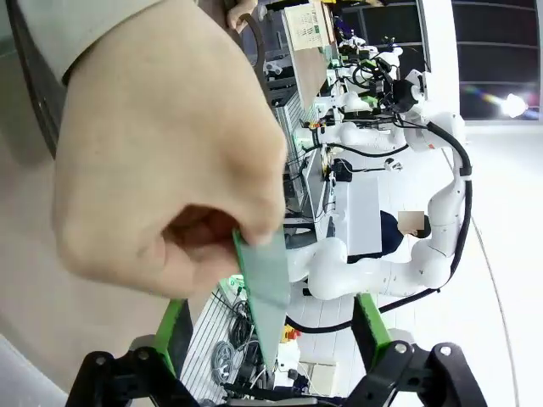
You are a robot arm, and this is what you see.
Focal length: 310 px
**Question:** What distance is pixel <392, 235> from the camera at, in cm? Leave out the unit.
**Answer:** 234.2

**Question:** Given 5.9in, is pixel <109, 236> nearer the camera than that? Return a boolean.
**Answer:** True

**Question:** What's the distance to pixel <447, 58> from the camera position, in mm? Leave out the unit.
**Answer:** 4047

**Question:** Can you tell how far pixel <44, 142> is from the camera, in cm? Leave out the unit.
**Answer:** 31.0

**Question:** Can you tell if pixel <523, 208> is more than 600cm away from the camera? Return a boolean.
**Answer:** False

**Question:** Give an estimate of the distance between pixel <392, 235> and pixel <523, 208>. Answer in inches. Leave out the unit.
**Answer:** 85.3

